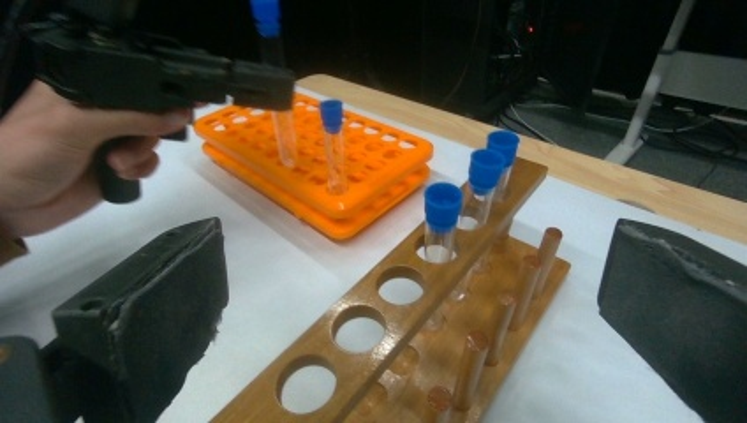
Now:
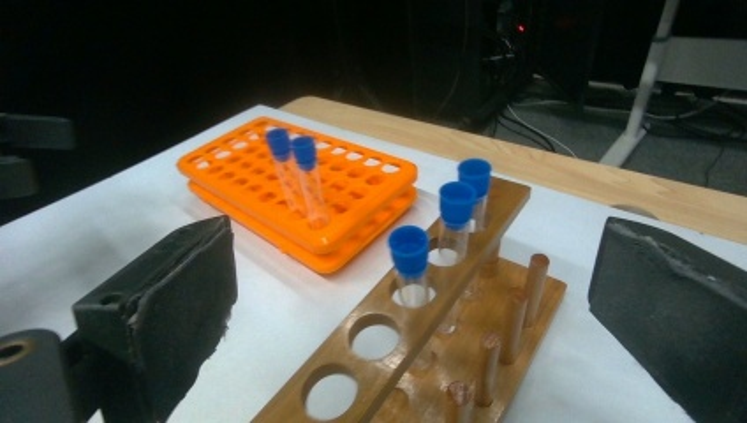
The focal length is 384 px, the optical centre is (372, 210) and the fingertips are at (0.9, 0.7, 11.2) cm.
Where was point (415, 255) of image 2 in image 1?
[449, 208]
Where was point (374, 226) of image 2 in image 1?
[388, 198]
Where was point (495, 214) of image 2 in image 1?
[514, 188]
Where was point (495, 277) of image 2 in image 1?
[504, 253]
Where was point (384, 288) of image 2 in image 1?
[409, 245]
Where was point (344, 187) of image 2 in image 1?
[360, 159]
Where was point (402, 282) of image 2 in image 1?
[429, 238]
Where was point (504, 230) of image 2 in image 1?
[520, 205]
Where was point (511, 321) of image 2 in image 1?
[525, 284]
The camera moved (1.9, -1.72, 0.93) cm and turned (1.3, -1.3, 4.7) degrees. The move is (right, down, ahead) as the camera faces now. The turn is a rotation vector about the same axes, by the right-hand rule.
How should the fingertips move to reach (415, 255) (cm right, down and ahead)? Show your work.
Same point in image 1: (449, 208)
Lens distortion: small
Without the rotation = (449, 208) rotated by (-1.3, 1.3, -4.7) degrees = (458, 210)
Shift in y = 210 - 255 = -45 px
Pixels from centre = 210 - 210 = 0 px
Depth = (focal length * move down - pixels from centre * move ahead) / shift = (384 * (-1.72) - 0 * 0.93) / (-45) = (-660.48 - 0) / (-45) = -660.48 / (-45) = 14.7 cm
Right of the camera = (x - centre x) * depth / focal length = (415 - 372) * 14.7 / 384 = 1.6 cm
Down from the camera = (y - centre y) * depth / focal length = (255 - 210) * 14.7 / 384 = 1.7 cm
Offset = (right, down, depth) - fingertips = (1.6, 1.7, 14.7) - (0.9, 0.7, 11.2) = (0.7, 1.0, 3.5) cm
Between the fingers? no
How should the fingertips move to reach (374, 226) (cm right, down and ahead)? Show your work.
Same point in image 1: (388, 198)
Lens distortion: small
Without the rotation = (388, 198) rotated by (-1.3, 1.3, -4.7) degrees = (396, 205)
Shift in x = 396 - 374 = 22 px
Pixels from centre = 396 - 372 = 24 px
Depth = (focal length * move right - pixels from centre * move ahead) / shift = (384 * 1.9 - 24 * 0.93) / 22 = (729.6 - 22.32) / 22 = 707.28 / 22 = 32.1 cm
Right of the camera = (x - centre x) * depth / focal length = (374 - 372) * 32.1 / 384 = 0.2 cm
Down from the camera = (y - centre y) * depth / focal length = (226 - 210) * 32.1 / 384 = 1.3 cm
Offset = (right, down, depth) - fingertips = (0.2, 1.3, 32.1) - (0.9, 0.7, 11.2) = (-0.7, 0.6, 20.9) cm
Between the fingers? no
